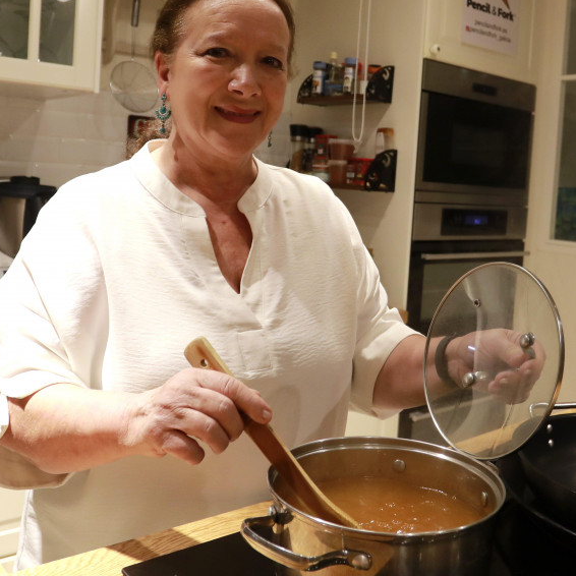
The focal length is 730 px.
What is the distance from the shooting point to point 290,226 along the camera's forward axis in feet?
3.96

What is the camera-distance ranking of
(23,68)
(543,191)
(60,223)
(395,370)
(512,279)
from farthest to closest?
(543,191) > (23,68) > (395,370) > (60,223) > (512,279)

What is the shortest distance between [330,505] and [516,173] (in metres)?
2.74

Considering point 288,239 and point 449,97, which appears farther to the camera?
point 449,97

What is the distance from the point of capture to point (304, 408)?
1150 mm

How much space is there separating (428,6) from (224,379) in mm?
2285

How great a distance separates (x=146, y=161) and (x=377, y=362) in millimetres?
505

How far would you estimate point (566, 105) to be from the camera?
10.3 feet

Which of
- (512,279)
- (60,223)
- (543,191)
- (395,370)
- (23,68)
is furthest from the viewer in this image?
(543,191)

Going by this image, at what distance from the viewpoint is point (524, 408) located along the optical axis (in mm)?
833

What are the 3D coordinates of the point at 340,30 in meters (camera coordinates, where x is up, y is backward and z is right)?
(1.07, -2.94, 0.22)

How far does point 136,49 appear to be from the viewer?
259 centimetres

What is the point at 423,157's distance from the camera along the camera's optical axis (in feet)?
8.93

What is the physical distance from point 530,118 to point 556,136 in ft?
0.44

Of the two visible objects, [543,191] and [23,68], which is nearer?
[23,68]

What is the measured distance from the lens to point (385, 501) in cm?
78

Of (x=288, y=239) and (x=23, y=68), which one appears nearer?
(x=288, y=239)

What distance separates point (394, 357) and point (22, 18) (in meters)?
1.52

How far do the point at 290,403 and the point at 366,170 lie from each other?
6.01ft

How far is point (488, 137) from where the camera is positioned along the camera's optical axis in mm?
2963

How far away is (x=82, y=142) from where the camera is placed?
8.25ft

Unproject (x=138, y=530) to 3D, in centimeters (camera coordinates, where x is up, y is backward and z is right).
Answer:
(-33, -103, -21)

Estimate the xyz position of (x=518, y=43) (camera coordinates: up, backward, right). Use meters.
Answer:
(1.03, -3.01, 0.97)
